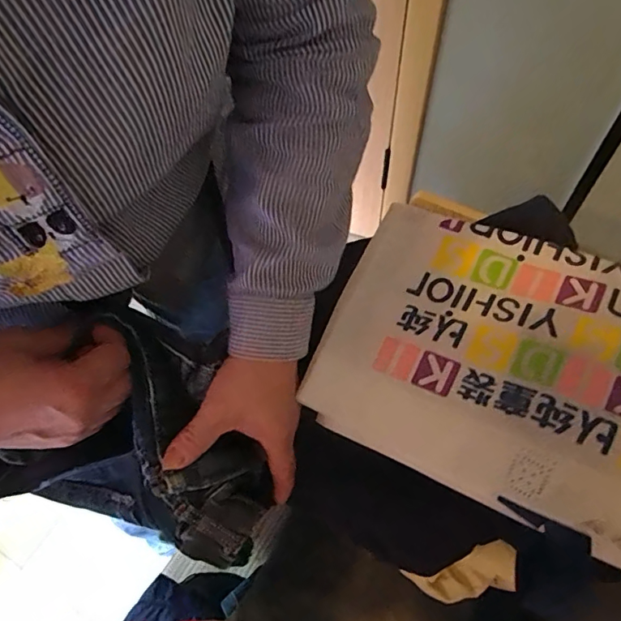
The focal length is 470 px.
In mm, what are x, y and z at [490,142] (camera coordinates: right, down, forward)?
(334, -299, 922)

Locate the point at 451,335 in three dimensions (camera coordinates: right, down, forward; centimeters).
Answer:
(10.0, 2.0, 33.1)

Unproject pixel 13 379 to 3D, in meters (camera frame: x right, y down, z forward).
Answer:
(-0.169, 0.042, 0.268)

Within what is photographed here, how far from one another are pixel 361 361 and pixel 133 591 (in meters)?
0.924

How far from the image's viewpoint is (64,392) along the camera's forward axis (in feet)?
0.905

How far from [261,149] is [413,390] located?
18.4 centimetres

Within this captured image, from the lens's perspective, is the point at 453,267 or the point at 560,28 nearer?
the point at 453,267

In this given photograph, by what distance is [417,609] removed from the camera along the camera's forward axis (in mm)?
445

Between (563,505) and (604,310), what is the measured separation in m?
0.135

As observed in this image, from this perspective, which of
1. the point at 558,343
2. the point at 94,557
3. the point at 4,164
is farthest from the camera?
the point at 94,557

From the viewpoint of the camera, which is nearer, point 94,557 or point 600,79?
point 600,79

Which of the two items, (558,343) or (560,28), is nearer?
(558,343)

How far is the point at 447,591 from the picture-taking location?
0.345m

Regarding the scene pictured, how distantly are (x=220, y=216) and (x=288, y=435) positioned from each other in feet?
0.762

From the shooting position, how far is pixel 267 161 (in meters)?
0.305

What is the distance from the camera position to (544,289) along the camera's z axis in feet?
1.116

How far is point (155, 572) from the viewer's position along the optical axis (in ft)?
3.147

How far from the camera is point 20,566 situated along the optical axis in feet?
3.047

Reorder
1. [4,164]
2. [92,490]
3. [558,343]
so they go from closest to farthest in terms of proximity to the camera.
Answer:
[4,164]
[558,343]
[92,490]

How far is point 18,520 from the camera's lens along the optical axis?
974mm

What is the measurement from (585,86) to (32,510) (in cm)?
129.3

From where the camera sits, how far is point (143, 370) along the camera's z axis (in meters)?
0.314

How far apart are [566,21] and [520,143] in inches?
7.51
